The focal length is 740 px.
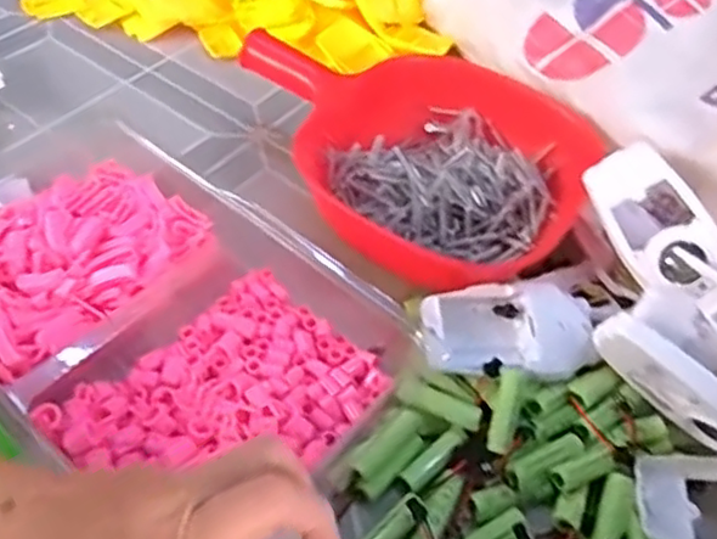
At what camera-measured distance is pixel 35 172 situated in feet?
1.757

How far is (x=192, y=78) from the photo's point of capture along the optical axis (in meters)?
0.682

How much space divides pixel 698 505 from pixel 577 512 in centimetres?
7.9

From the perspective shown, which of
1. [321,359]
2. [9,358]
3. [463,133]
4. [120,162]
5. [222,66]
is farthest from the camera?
[222,66]

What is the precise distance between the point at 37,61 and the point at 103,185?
0.735 feet

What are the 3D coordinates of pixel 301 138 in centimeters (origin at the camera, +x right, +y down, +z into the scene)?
(-4.2, -9.7, 53.8)

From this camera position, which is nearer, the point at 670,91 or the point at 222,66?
the point at 670,91

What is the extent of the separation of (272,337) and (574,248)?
0.784 feet

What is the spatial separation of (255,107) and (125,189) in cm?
17.6

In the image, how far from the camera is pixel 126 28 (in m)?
0.702

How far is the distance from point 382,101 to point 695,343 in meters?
0.285

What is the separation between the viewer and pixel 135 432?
0.410 metres

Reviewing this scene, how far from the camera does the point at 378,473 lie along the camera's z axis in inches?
17.37

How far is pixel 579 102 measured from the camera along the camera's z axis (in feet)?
1.969

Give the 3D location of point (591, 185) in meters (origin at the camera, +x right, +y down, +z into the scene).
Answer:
(0.157, -0.058, 0.514)

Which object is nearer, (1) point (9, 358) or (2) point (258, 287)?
(1) point (9, 358)

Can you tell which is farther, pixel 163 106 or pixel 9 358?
pixel 163 106

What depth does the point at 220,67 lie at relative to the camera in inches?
27.44

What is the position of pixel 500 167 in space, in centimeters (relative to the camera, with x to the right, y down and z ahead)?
(10.8, -7.9, 57.6)

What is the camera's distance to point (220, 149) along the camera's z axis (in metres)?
0.620

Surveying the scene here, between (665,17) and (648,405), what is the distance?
0.987 feet

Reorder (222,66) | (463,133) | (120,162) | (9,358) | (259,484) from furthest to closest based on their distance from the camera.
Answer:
(222,66), (463,133), (120,162), (9,358), (259,484)

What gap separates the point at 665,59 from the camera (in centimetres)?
56.1
